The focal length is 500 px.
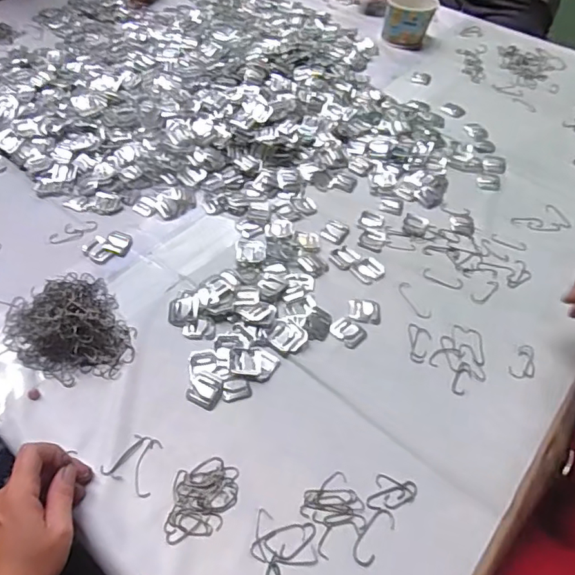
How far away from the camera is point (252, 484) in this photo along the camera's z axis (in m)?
0.450

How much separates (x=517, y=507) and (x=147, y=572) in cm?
32.6

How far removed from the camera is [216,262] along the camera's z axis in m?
0.615

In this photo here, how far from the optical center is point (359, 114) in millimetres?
842

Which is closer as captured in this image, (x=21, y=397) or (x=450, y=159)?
(x=21, y=397)

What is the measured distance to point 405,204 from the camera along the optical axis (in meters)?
0.740

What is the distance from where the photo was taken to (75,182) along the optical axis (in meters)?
0.666

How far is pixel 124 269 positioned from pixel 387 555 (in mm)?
399

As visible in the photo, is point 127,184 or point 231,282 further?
point 127,184

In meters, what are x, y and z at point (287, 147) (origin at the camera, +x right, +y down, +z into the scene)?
(-0.007, -0.207, 0.758)

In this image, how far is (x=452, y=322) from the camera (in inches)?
24.21

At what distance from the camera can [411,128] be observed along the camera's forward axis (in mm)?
838

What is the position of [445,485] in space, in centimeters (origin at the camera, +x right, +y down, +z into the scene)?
(13.7, 17.8, 48.5)

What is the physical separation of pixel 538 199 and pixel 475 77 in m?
0.339

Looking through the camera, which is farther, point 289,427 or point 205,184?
point 205,184

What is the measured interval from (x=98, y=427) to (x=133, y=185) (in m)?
0.355

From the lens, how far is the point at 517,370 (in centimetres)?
58.3

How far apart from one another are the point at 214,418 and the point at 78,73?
2.238 feet

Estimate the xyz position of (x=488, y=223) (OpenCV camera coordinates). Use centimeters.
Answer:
(26.0, -8.6, 73.7)

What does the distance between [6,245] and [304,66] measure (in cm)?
58.8

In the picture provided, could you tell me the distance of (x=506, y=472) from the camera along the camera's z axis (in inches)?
19.79

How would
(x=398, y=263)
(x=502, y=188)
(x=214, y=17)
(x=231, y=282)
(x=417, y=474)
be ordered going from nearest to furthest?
(x=417, y=474) < (x=231, y=282) < (x=398, y=263) < (x=502, y=188) < (x=214, y=17)

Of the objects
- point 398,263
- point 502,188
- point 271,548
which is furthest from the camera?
point 502,188
